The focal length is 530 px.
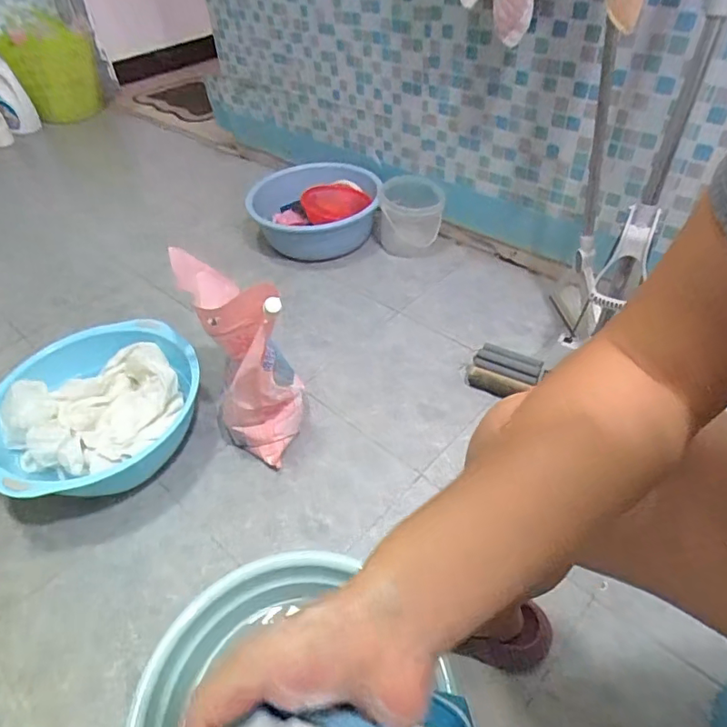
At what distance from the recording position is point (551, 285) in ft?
3.85

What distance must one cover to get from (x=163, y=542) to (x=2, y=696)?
258 millimetres

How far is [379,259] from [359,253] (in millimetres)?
56

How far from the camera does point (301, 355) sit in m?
1.08

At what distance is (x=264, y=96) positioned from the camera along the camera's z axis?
1.64m

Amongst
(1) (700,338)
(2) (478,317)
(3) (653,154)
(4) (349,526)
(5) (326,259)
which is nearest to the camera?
(1) (700,338)

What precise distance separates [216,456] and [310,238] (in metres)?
0.62

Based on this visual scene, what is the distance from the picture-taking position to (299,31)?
4.532 feet

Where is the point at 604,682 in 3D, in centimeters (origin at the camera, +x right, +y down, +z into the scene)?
(28.8, 38.2, 63.4)

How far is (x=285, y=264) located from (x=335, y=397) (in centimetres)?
49.0

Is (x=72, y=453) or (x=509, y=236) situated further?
(x=509, y=236)

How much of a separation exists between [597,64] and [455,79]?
0.31 metres

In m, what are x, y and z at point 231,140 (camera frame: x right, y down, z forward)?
(-0.472, -0.797, 1.895)

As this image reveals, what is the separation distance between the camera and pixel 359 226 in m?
1.31

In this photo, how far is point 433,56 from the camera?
3.652 ft

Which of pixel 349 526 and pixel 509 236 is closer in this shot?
pixel 349 526

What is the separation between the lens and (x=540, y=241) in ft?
4.00

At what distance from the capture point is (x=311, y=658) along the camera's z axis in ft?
0.75

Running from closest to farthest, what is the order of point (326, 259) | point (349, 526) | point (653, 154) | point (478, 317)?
point (349, 526) → point (653, 154) → point (478, 317) → point (326, 259)

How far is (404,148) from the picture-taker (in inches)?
53.80

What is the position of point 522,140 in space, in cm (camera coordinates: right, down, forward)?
(33.2, -46.7, 111.0)

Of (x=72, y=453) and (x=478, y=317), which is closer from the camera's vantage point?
(x=72, y=453)

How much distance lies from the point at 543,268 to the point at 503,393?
394mm
